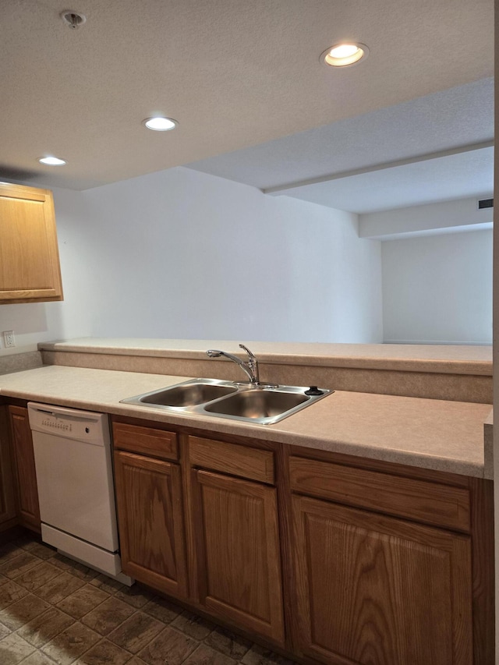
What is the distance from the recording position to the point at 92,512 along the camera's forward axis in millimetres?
2082

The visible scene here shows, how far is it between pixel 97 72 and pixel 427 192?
6059 millimetres

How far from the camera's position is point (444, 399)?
68.7 inches

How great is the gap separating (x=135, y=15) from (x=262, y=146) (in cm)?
281

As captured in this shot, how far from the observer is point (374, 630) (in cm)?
137

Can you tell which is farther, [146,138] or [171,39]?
[146,138]

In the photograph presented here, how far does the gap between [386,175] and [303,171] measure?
1.16m

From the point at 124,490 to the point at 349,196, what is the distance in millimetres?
5666

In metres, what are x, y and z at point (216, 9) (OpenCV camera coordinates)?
(-0.09, -0.92, 1.27)

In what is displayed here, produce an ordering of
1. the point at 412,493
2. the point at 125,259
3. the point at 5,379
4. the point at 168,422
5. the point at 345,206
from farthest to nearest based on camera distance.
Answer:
1. the point at 345,206
2. the point at 125,259
3. the point at 5,379
4. the point at 168,422
5. the point at 412,493

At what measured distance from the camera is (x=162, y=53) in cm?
147

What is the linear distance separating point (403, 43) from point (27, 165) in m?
2.13

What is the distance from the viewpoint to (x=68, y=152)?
2.40 meters

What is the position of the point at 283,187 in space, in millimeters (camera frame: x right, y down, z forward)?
(415, -1774, 5484)

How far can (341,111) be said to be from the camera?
2031mm

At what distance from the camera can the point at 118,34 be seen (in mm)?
1365

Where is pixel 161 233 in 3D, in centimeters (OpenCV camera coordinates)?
(-80, -91, 410)

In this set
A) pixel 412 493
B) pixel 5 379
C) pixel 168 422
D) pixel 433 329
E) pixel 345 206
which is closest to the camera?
pixel 412 493

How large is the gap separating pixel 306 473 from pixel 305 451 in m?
0.07

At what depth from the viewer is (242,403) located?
6.89ft

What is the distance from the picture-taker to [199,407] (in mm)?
1834

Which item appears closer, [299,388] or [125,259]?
[299,388]

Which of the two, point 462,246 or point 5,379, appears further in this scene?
point 462,246
